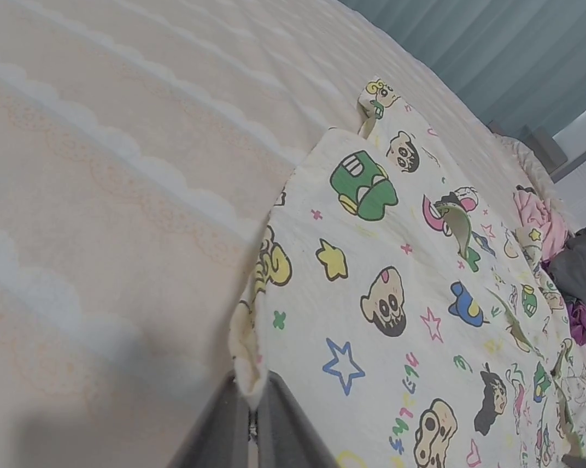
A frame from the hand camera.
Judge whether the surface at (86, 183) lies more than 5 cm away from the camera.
yes
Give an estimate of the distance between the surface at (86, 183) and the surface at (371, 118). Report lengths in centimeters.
25.3 cm
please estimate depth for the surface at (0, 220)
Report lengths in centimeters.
Around 7.0 cm.
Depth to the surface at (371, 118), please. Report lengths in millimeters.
It's roughly 266 mm from the lens.
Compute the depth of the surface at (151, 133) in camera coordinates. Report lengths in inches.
About 5.2 in from the camera.
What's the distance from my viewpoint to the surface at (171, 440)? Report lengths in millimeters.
It's about 72 mm away.
